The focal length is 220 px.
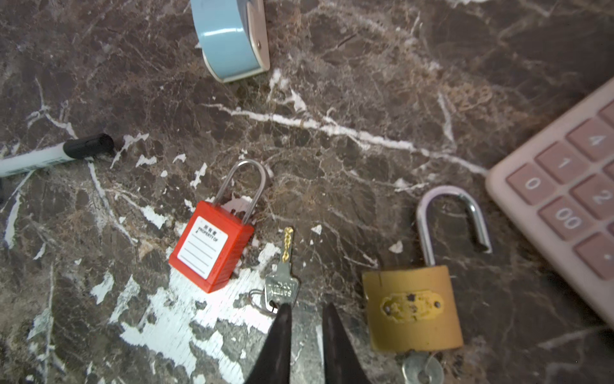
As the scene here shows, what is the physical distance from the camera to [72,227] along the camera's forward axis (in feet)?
0.632

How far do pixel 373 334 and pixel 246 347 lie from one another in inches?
3.39

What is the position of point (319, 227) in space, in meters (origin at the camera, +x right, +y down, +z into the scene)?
(0.009, 0.022, 0.150)

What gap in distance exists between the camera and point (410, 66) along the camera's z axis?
15.6 centimetres

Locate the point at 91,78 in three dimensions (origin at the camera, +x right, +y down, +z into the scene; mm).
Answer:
(-219, -110, 219)

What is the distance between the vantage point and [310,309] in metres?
0.142

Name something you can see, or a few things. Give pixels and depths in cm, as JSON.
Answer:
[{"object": "loose key", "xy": [283, 269], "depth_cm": 14.9}, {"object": "shut red padlock", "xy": [211, 247], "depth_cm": 14.1}, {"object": "brass padlock", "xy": [412, 306], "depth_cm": 11.6}]

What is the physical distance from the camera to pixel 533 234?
115mm

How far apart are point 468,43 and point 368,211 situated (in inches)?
5.18

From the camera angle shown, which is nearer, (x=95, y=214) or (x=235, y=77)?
(x=235, y=77)

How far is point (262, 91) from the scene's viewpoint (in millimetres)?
177

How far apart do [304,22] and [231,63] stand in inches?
2.96

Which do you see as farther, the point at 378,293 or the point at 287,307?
the point at 378,293

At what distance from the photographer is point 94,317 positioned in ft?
0.567

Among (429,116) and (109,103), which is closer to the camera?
(429,116)

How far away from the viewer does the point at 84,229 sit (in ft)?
0.622

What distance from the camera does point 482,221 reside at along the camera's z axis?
0.126 m

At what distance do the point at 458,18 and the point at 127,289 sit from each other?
1.040 feet
